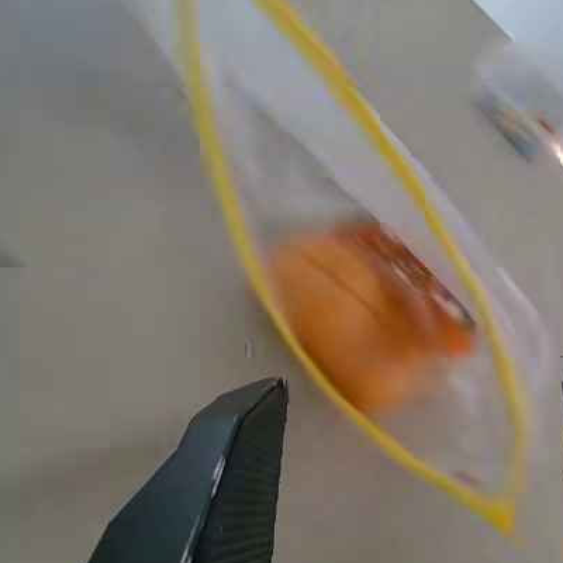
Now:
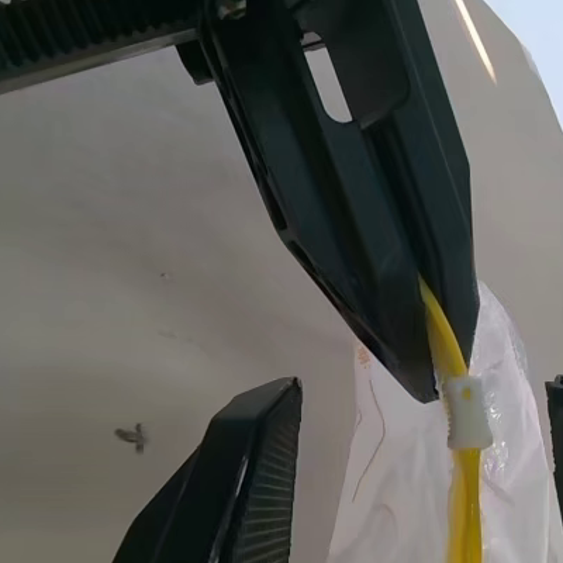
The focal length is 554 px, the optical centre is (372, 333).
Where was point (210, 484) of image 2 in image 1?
on the gripper
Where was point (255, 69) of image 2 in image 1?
out of view
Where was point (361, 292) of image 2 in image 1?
moved
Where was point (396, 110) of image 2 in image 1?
moved
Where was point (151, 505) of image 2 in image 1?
on the gripper
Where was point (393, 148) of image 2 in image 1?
out of view
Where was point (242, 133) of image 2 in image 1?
out of view
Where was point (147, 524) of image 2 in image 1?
on the gripper
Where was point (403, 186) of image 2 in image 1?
out of view
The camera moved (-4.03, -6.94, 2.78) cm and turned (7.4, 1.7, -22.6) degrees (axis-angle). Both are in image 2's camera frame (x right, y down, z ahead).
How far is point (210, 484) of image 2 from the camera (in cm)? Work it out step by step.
Match in image 1: it moves with the camera, so can't triangulate
Depth ≈ 6.8 cm
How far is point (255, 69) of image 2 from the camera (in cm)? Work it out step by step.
Match in image 1: out of view, so can't triangulate
Depth ≈ 8.6 cm
